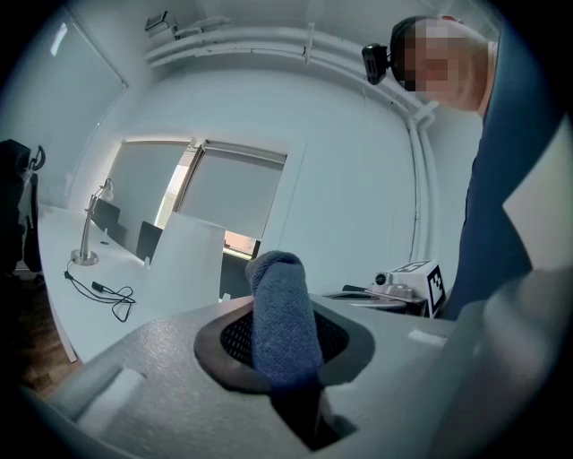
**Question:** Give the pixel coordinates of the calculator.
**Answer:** I can't see the calculator here.

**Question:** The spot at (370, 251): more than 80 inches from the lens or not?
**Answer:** no

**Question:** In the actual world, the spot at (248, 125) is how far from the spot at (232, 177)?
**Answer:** Close to 15.6 inches.

